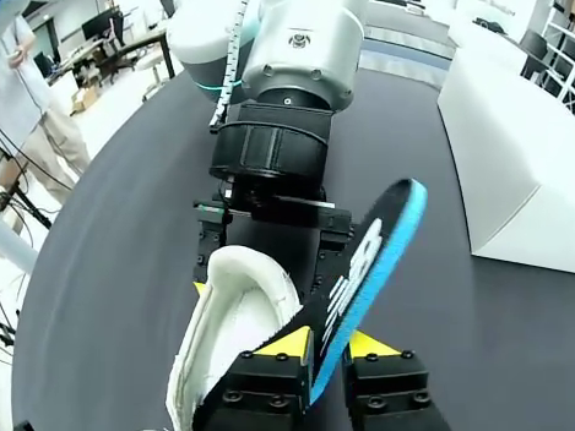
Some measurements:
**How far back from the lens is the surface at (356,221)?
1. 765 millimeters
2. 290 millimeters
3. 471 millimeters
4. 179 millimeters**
2. 290 millimeters

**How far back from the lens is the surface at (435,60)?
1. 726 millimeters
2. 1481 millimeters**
1. 726 millimeters

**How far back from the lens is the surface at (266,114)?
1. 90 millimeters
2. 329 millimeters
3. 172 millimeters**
3. 172 millimeters

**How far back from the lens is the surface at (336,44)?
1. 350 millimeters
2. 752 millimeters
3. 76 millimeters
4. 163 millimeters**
4. 163 millimeters

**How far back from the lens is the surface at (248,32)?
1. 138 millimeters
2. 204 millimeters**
2. 204 millimeters

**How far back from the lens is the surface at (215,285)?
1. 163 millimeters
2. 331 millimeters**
1. 163 millimeters

